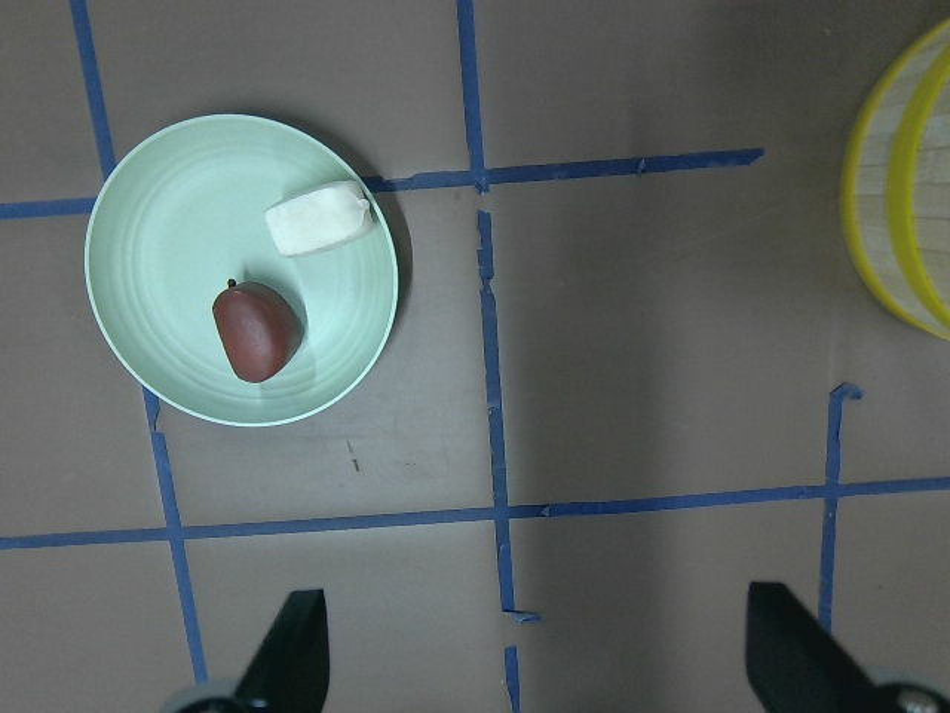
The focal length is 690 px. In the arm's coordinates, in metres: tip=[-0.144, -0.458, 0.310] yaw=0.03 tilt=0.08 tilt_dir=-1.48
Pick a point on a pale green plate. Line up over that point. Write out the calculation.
Pale green plate: pixel (175, 223)
Going straight down, the gripper lands at: (497, 354)
Offset right in the picture ~ -0.210 m
Offset up in the picture ~ 0.094 m
Picture right, in the arm's axes = (cos(yaw), sin(yaw)) = (cos(0.03), sin(0.03)) = (1.000, 0.030)
Picture up, in the arm's axes = (-sin(yaw), cos(yaw)) = (-0.030, 1.000)
Move = offset right * picture right + offset up * picture up = -0.210 * (1.000, 0.030) + 0.094 * (-0.030, 1.000) = (-0.213, 0.088) m
Goal = tip + move = (-0.144, -0.458) + (-0.213, 0.088) = (-0.357, -0.370) m
Distance to move = sqrt((-0.213)**2 + 0.088**2) = 0.230 m
Already lined up (within 0.02 m)? 0.230 >= 0.02, so no
